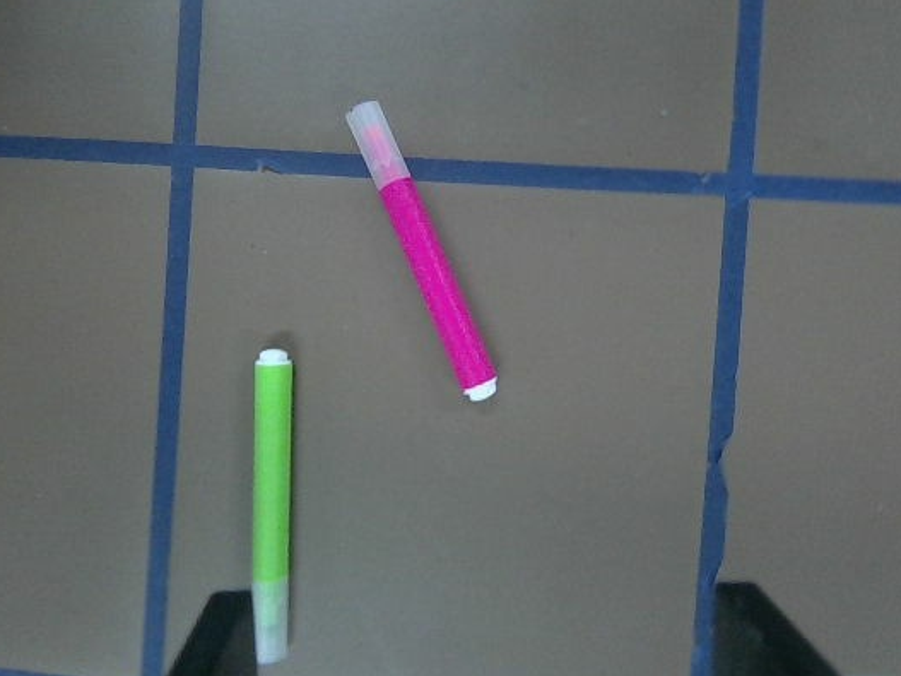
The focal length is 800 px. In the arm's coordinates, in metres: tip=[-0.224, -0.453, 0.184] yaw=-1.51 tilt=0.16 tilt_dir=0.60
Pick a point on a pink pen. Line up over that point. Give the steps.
Pink pen: pixel (445, 302)
Spot straight below the gripper: (485, 466)
Gap right in the picture ≈ -0.015 m
Gap up in the picture ≈ 0.071 m
Picture right, in the arm's axes = (cos(yaw), sin(yaw)) = (cos(-1.51), sin(-1.51)) = (0.061, -0.998)
Picture up, in the arm's axes = (-sin(yaw), cos(yaw)) = (0.998, 0.061)
Move = gap right * picture right + gap up * picture up = -0.015 * (0.061, -0.998) + 0.071 * (0.998, 0.061) = (0.070, 0.019) m
Goal = tip + move = (-0.224, -0.453) + (0.070, 0.019) = (-0.154, -0.434) m
Length of the move = sqrt(0.070^2 + 0.019^2) = 0.073 m
Lined up to begin with (within 0.02 m)? 0.073 >= 0.02, so no
